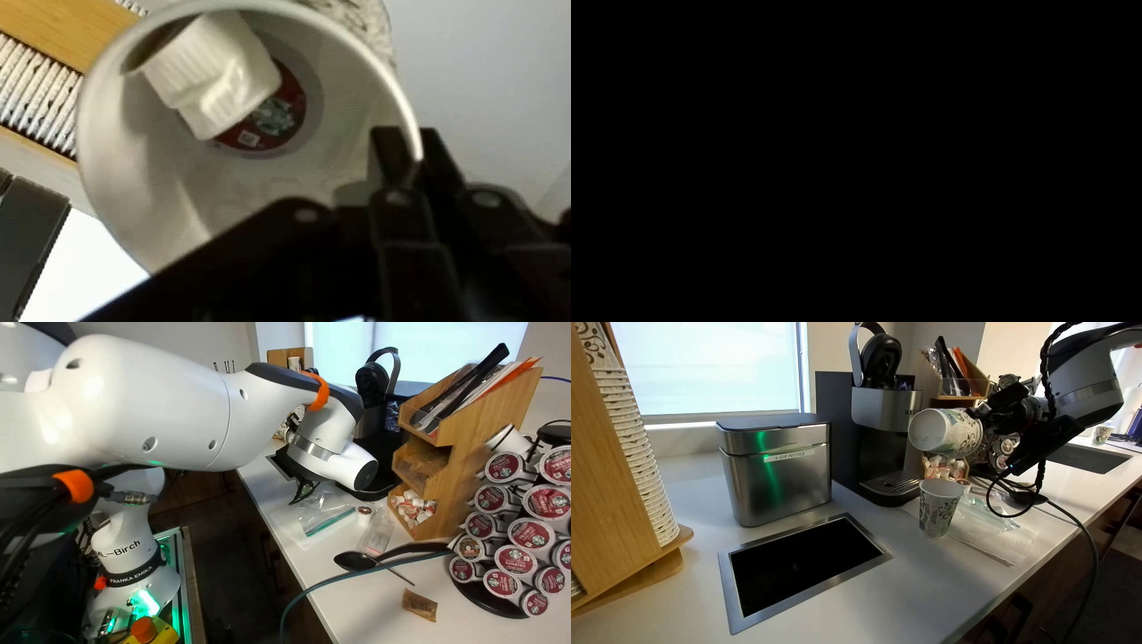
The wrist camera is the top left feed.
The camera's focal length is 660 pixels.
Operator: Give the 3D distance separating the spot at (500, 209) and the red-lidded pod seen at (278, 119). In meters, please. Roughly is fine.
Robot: I get 0.11 meters.
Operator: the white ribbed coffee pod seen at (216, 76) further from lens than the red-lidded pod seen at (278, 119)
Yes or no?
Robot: no
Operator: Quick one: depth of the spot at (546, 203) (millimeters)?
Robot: Looks like 2366 millimeters.
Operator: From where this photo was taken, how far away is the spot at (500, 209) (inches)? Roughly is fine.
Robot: It's 5 inches away.
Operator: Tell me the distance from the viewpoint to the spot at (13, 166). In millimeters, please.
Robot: 672 millimeters.
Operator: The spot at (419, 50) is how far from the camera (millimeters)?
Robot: Estimated at 2105 millimeters.
